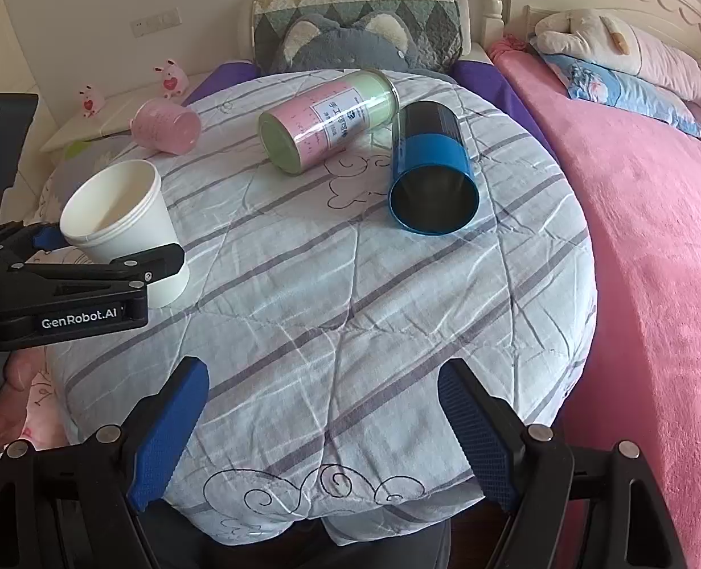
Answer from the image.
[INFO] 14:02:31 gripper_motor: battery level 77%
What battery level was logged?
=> The logged battery level was 77%.
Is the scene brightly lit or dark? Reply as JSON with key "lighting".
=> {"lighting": "bright"}
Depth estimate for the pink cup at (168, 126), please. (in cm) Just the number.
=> 32.0
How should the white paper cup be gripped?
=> Grip it gently around the sides so that it doesn't get crushed.
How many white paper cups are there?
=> There is one white paper cup.
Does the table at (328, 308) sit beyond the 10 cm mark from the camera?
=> Yes.
